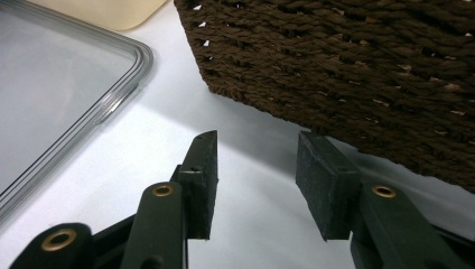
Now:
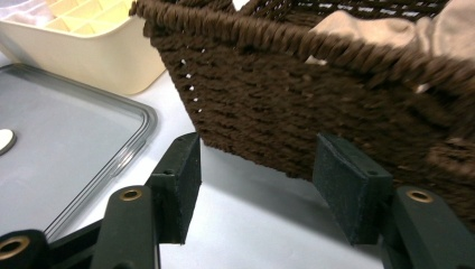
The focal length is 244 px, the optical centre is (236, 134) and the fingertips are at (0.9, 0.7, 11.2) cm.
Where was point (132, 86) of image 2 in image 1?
[125, 21]
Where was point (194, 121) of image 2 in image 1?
[201, 69]
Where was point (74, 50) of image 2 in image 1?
out of view
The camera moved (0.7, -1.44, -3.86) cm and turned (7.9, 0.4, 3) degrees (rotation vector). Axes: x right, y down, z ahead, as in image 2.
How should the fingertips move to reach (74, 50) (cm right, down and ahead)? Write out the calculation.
Match in image 1: out of view, so can't triangulate
Estimated depth ≈ 24.2 cm
Right of the camera ≈ -16.3 cm
Down from the camera ≈ -8.4 cm
From the fingertips = (right, down, depth) - fingertips = (-16.3, -8.4, 24.2) - (0.9, 0.7, 11.2) = (-17.2, -9.1, 13.0) cm
Between the fingers? no
